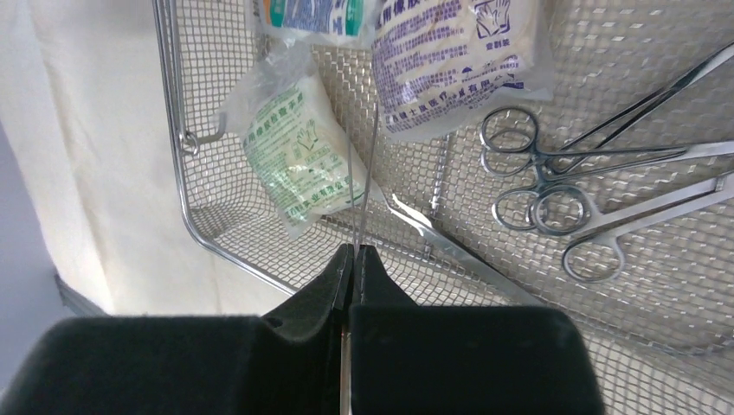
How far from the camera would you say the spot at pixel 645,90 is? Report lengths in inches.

Roughly 6.3 inches.

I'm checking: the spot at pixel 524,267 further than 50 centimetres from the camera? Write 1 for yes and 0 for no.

0

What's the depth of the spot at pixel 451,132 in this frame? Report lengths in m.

Roughly 0.214 metres.

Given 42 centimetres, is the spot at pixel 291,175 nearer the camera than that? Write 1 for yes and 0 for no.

1

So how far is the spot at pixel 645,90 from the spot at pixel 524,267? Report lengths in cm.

Roughly 10.6 centimetres.

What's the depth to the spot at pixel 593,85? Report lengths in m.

Roughly 0.169 metres.

